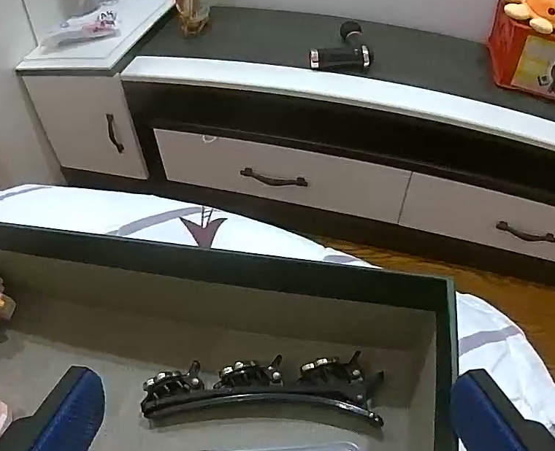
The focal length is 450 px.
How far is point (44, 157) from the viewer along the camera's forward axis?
1127 millimetres

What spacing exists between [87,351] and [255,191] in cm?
90.6

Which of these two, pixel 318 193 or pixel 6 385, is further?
pixel 318 193

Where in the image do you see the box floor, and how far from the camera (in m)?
(107, 335), 0.187 m

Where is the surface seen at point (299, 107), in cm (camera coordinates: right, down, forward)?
(4.3, -23.5, 87.8)

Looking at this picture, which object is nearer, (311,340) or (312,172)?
(311,340)

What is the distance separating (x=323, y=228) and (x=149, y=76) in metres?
0.552

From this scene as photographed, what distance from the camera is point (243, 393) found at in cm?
16.2

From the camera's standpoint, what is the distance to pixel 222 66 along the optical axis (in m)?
0.897

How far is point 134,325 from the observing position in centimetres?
18.8

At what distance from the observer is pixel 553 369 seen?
0.867 m

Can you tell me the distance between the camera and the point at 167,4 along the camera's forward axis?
1.042m

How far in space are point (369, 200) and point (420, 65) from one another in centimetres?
32.4

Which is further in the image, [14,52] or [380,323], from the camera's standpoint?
[14,52]

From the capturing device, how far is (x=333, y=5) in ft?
3.416

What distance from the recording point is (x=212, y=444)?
159 mm

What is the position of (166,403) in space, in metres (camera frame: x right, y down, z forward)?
(-0.043, 0.068, 0.161)

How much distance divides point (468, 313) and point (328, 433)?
9.7 centimetres
